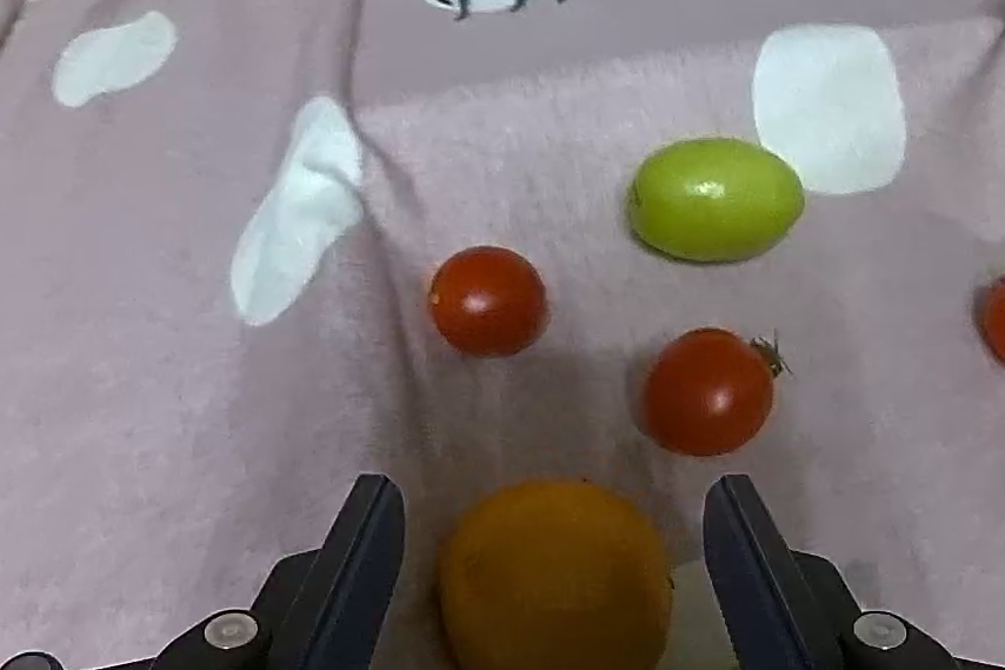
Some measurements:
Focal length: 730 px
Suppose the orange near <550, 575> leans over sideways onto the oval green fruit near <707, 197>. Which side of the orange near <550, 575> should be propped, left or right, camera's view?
Right
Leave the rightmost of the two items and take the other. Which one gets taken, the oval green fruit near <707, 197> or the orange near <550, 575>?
The orange
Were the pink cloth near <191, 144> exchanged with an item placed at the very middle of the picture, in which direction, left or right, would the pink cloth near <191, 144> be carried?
Right
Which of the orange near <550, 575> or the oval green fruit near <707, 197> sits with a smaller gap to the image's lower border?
The orange
